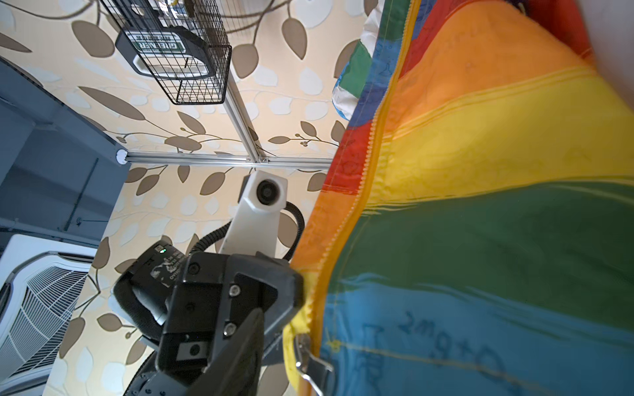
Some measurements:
Operator: nearer the camera? the point at x=143, y=237 or the point at x=137, y=366
Robot: the point at x=137, y=366
Operator: Could you work out the distance between the point at x=137, y=366 and the point at x=233, y=144? Answer in millimeters.
Robot: 717 millimeters
Operator: Estimate depth: the point at x=99, y=312. Answer in millimeters.
Robot: 717 millimeters
Operator: Report the point-to-point distance between the point at x=370, y=309 and the point at x=99, y=312. Answer in millimeters.
Robot: 1022 millimeters
Operator: Which of the point at x=370, y=309 or the point at x=233, y=144 is the shorter distance from the camera?
Robot: the point at x=370, y=309
Operator: farther from camera: the point at x=163, y=114 or the point at x=232, y=263?
Robot: the point at x=163, y=114
